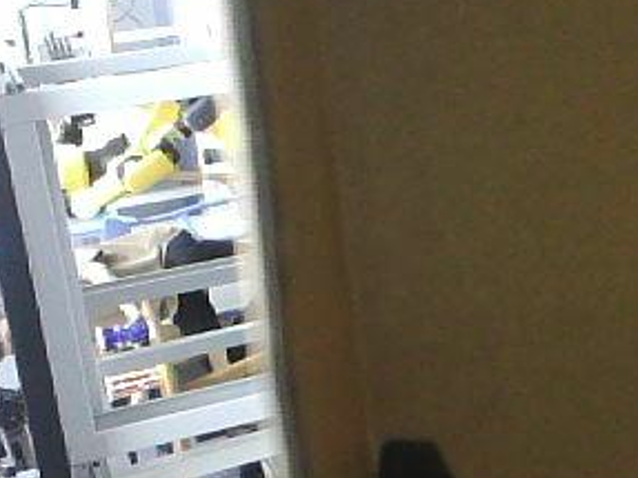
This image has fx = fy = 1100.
For this image, determine the depth of the point at (198, 303). (in m) Tell me briefly.
=> 3.75 metres, roughly.
How far does the camera sit from the point at (34, 252)? (in m) Tell me briefly.
=> It's about 1.73 metres away.
Is the point at (52, 243) farther from the camera than the point at (165, 218), or is it the other way around? Tell me briefly.
=> The farther one is the point at (165, 218).
the camera and the point at (507, 359) less than 0.32 metres apart? True or false?
=> True.
ok so the point at (136, 196) and the point at (10, 445), which one is further away from the camera in this shot
Tell me briefly.
=> It would be the point at (136, 196).
